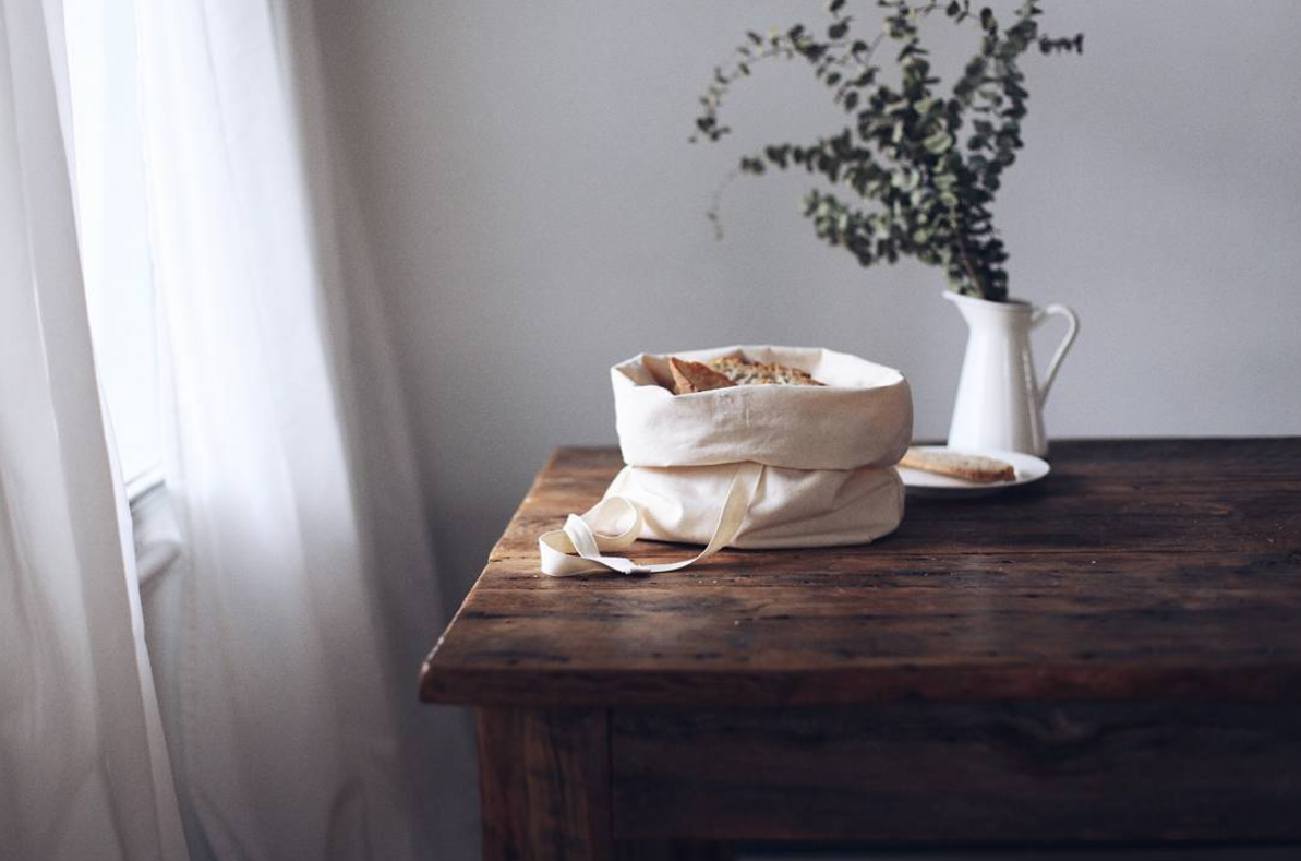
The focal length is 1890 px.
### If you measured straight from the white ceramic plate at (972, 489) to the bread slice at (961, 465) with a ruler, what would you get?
0.1 ft

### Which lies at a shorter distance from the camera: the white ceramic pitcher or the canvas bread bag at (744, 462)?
the canvas bread bag

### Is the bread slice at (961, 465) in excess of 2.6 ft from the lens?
yes

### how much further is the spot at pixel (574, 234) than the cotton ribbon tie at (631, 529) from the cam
1.9 ft

